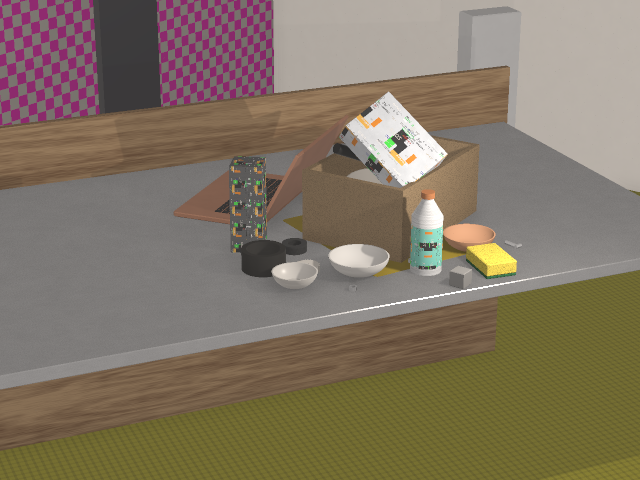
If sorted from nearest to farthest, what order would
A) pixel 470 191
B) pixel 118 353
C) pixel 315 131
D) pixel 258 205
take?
pixel 118 353, pixel 258 205, pixel 470 191, pixel 315 131

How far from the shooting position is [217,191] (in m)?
3.57

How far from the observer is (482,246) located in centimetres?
318.5

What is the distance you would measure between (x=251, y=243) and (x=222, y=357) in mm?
953

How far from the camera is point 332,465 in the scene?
12.483ft

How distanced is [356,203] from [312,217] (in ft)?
0.42

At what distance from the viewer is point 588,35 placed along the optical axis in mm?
5671

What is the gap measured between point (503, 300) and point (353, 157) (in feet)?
5.45

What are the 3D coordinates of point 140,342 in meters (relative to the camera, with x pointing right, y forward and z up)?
(-0.352, 2.814, -0.201)

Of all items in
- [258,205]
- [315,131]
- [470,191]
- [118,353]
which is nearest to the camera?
[118,353]

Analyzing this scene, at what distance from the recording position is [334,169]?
334.7 cm

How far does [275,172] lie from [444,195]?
59.5 cm

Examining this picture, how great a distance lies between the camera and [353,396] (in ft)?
13.65

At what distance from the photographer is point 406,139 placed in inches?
126.44

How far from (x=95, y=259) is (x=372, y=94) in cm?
108.3

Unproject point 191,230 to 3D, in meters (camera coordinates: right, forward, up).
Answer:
(-0.301, 3.362, 0.022)

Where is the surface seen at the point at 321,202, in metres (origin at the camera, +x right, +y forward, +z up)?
(0.003, 3.248, 0.085)

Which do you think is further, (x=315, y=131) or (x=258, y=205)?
(x=315, y=131)

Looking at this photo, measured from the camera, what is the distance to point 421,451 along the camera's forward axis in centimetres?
387.3

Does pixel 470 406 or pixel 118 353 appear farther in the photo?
pixel 470 406

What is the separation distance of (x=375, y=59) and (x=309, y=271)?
3.36 m

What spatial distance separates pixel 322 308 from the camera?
2.96 meters
